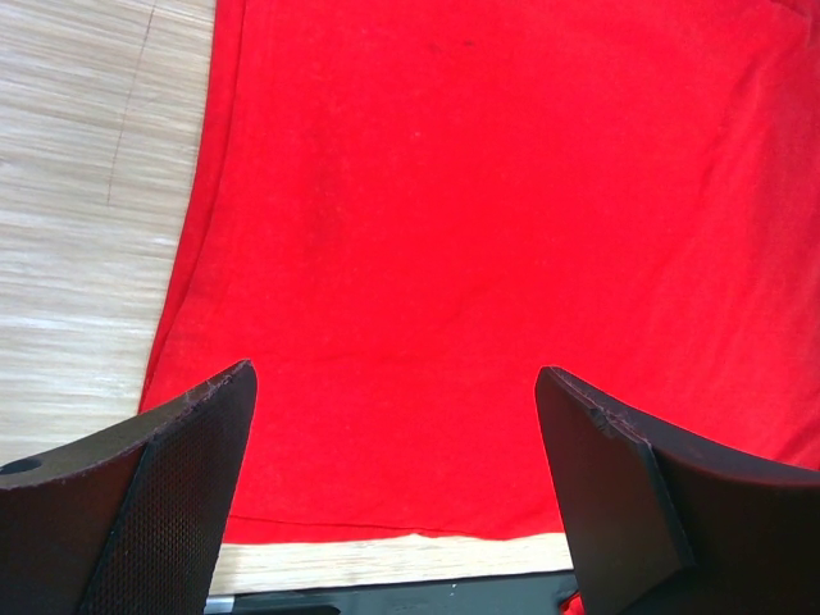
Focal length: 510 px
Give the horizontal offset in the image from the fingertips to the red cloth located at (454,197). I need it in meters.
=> right: 0.032
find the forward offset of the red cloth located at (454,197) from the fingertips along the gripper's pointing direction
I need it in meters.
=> 0.177
